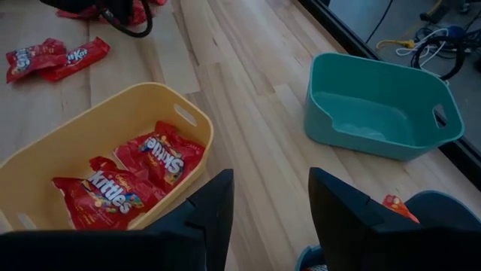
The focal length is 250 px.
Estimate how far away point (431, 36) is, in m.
1.873
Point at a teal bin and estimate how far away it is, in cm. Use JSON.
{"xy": [373, 98], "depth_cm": 32.3}
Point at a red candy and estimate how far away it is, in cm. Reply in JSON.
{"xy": [84, 56], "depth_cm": 32.9}
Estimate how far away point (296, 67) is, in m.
0.368
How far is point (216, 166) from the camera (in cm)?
26.0
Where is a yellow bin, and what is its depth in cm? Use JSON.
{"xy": [122, 117], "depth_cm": 24.8}
